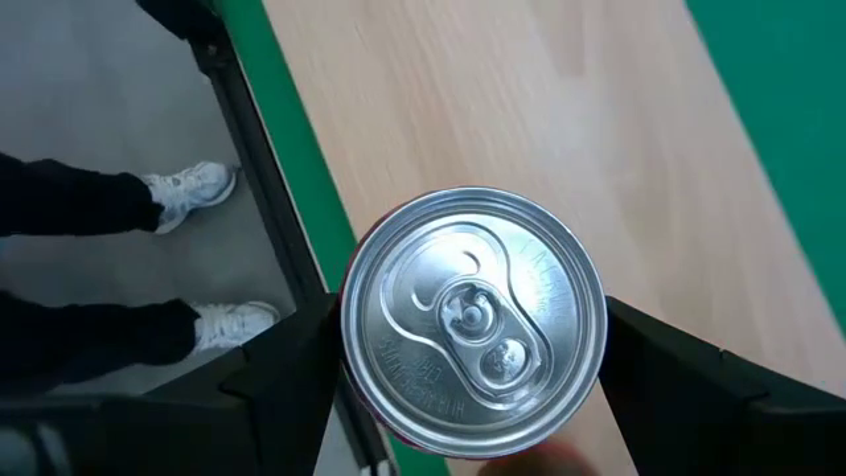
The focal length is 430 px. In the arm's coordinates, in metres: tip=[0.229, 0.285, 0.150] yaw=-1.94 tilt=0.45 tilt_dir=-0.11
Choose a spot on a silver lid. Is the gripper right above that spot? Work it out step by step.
Silver lid: at (472, 317)
Spot straight below the gripper: (466, 313)
Error right in the picture ≈ 0.002 m
Error up in the picture ≈ 0.001 m
Picture right, in the arm's axes = (cos(yaw), sin(yaw)) = (cos(-1.94), sin(-1.94)) = (-0.361, -0.933)
Picture up, in the arm's axes = (-sin(yaw), cos(yaw)) = (0.933, -0.361)
Move = error right × picture right + error up × picture up = 0.002 × (-0.361, -0.933) + 0.001 × (0.933, -0.361) = (0.000, -0.002) m
Goal = tip + move = (0.229, 0.285) + (0.000, -0.002) = (0.229, 0.283) m
Length of the move = √(0.000² + (-0.002)²) = 0.002 m
Lined up (within 0.02 m)? 0.002 < 0.02, so yes
